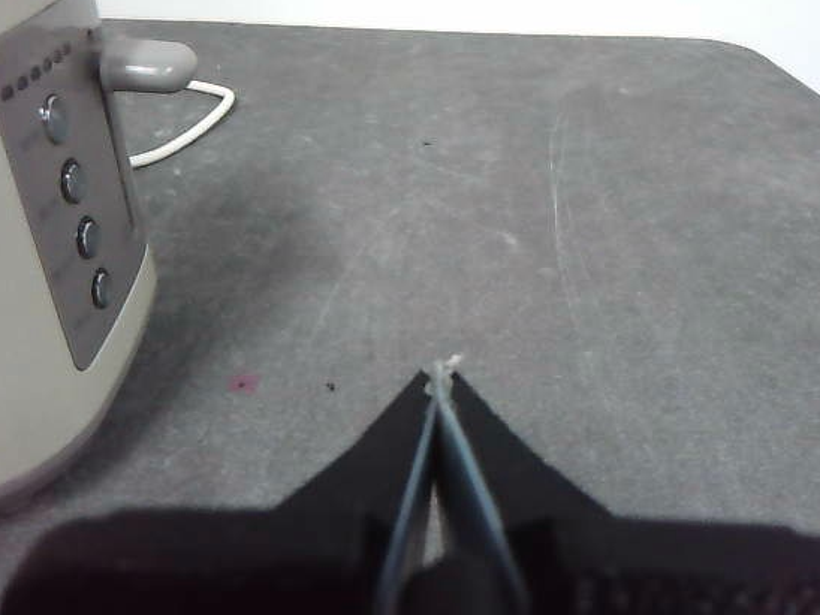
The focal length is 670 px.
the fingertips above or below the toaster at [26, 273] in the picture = below
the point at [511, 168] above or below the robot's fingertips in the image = above
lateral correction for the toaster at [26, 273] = left
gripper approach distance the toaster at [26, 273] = 6.1 centimeters
